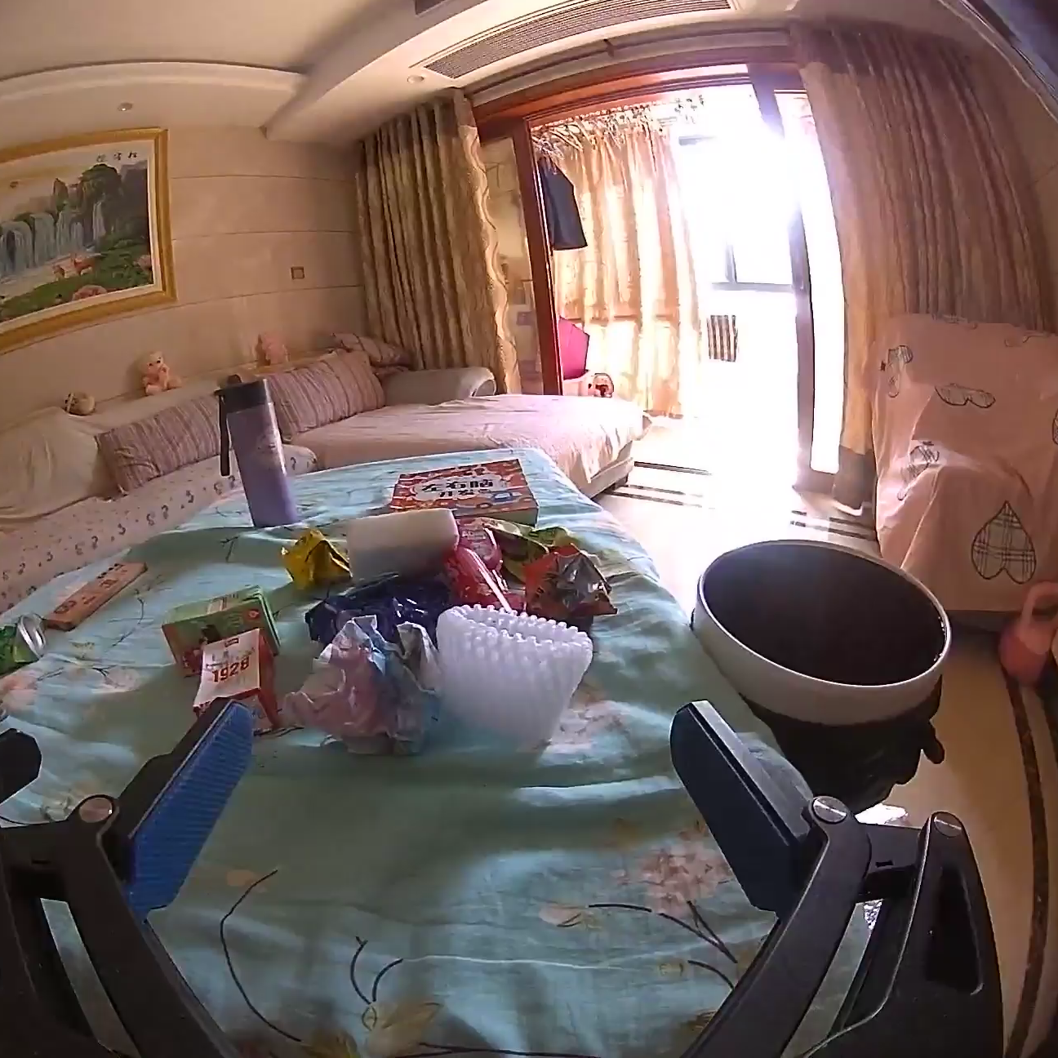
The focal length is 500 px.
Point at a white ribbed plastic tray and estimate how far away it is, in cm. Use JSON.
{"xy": [513, 679], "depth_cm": 24.1}
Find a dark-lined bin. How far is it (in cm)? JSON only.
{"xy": [824, 642], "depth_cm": 35.2}
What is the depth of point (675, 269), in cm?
292.7
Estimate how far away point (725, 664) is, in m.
0.266
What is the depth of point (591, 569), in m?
0.351
